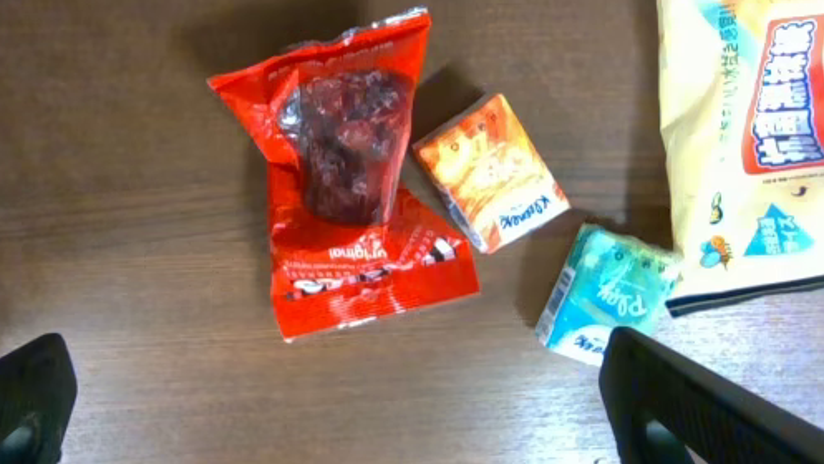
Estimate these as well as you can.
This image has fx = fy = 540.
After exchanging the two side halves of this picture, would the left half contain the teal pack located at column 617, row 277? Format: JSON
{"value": "yes"}
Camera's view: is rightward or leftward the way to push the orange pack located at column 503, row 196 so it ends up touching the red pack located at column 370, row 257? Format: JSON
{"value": "leftward"}
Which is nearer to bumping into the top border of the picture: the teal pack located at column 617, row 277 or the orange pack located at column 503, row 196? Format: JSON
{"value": "the orange pack"}
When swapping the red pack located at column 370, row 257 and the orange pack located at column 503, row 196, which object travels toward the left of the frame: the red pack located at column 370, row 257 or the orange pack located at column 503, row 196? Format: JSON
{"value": "the orange pack"}
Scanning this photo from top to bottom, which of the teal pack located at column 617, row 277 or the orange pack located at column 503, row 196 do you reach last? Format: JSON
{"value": "the teal pack"}
